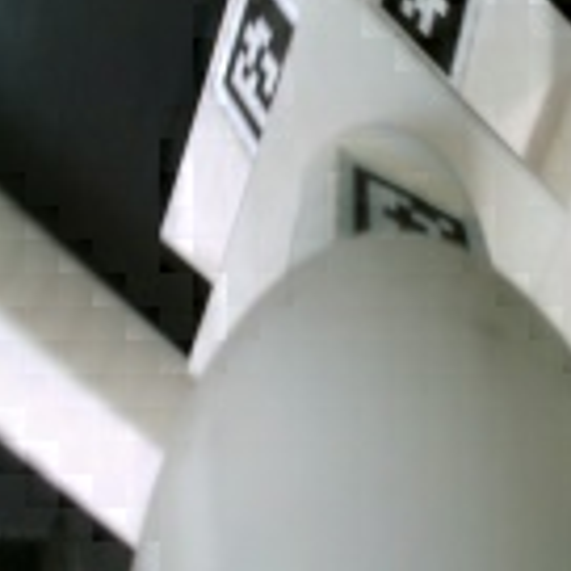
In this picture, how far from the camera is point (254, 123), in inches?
Around 6.8 in
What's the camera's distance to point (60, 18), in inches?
Around 7.5 in
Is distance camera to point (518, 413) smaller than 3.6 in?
Yes
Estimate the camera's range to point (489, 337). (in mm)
Around 63 mm
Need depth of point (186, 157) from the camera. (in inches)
Around 7.3 in
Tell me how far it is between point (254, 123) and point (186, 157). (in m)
Around 0.023 m
